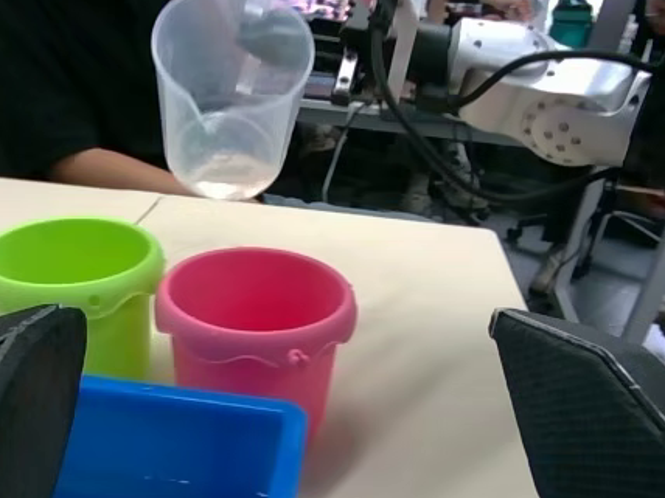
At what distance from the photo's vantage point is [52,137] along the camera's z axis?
890 mm

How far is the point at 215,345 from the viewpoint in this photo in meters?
0.304

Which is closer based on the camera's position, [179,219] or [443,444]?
[443,444]

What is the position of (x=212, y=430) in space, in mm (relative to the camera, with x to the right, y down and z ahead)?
(-55, 82, 267)

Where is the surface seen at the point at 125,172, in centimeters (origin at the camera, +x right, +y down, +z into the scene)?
(-31.3, -11.4, 90.2)

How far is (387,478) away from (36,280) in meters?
0.261

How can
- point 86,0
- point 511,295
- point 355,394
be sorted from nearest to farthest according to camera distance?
point 355,394 → point 511,295 → point 86,0

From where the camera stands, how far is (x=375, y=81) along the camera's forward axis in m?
0.413

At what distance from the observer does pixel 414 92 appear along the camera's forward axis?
1.393ft

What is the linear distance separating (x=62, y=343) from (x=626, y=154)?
0.387 meters

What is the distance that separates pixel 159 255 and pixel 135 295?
3.2 centimetres

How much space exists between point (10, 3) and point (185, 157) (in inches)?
24.77

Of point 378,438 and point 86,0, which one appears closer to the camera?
point 378,438

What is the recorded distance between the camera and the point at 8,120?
889 millimetres

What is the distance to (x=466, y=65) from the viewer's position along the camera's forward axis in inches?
15.95

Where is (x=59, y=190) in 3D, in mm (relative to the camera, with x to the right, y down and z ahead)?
(-345, -75, 748)

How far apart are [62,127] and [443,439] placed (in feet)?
2.502

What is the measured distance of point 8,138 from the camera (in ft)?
2.948

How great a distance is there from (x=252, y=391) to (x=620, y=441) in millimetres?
254

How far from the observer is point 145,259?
1.185ft

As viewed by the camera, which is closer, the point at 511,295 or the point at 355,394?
the point at 355,394

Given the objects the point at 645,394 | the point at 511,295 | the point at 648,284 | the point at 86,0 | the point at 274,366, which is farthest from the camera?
the point at 648,284

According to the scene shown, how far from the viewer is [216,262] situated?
0.384m
